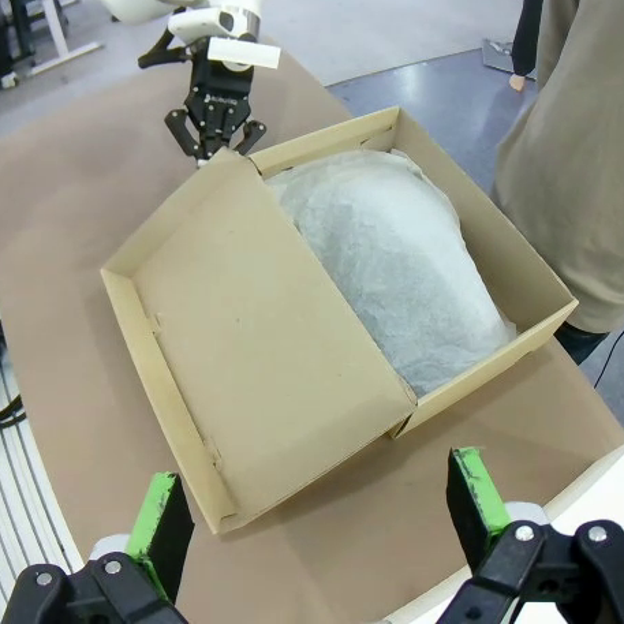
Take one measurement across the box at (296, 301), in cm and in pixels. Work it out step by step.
Real size ≈ 41.8 cm
Endpoints: (145, 387), (484, 195)
Apparent size = √((484 − 145)² + (387 − 195)²) = 390 px
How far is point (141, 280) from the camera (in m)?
0.571
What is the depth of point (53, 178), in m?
0.724
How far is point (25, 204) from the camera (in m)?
0.708
